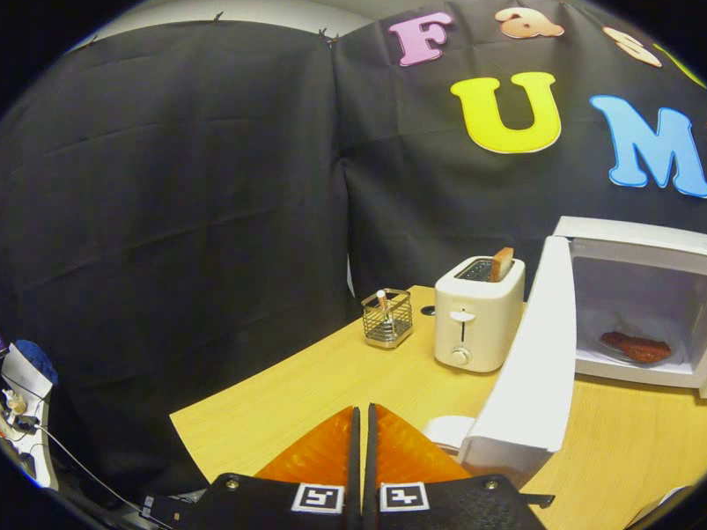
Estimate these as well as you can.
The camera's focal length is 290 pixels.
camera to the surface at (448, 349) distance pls I'd estimate 42.3 centimetres.
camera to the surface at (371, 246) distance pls I'd estimate 101.4 centimetres.
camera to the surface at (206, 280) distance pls I'd estimate 72.9 centimetres.
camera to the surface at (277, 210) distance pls I'd estimate 85.3 centimetres.
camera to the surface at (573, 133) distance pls I'd estimate 50.6 centimetres.
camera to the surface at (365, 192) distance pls I'd estimate 97.0 centimetres.
